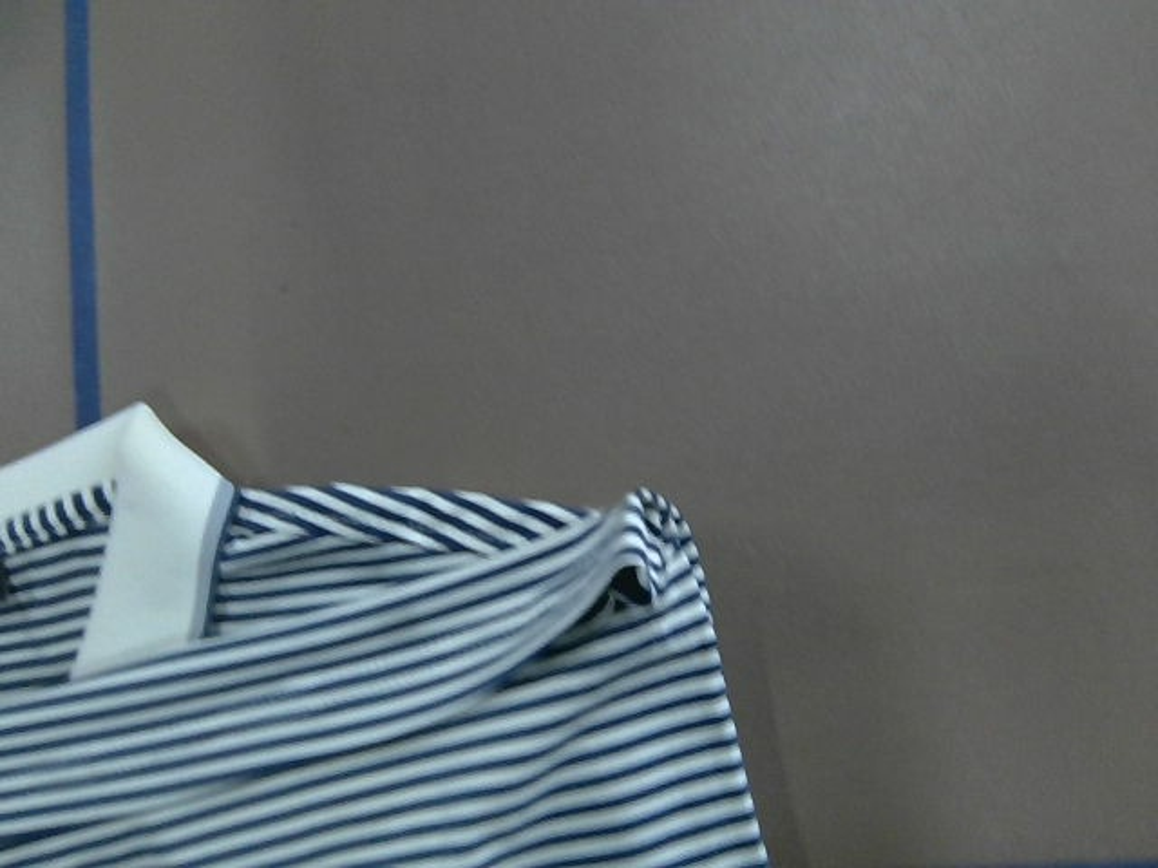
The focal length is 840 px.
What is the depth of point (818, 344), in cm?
22.7
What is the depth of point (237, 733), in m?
0.246
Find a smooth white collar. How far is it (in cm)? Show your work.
Pixel: (151, 604)
Opposite edges: (85, 429), (180, 648)
Apparent span = √((180 - 85)² + (648 - 429)²) = 239 px
True span ≈ 7.7 cm
Distance = focal length × true span / apparent span = 840 × 7.7 / 239 = 27.1 cm
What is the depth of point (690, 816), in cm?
21.2
